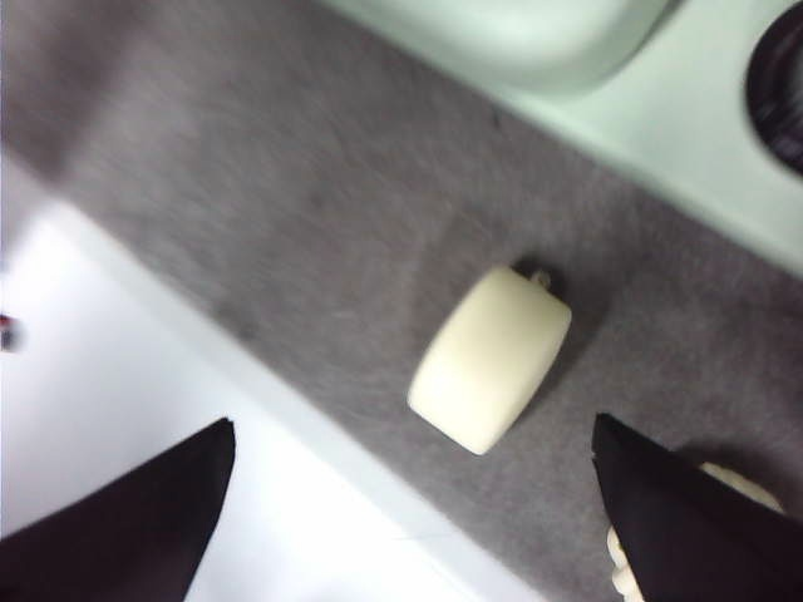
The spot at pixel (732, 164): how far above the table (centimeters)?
It's 5.4 cm up.
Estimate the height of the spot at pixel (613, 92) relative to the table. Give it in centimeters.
It's 5.3 cm up.
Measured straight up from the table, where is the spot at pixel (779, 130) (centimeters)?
Its height is 5.7 cm.
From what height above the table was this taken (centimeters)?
The camera is at 21.2 cm.
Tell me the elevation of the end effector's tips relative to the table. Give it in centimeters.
The drop is 9.7 cm.
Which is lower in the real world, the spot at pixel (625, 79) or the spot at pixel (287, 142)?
It's the spot at pixel (287, 142).
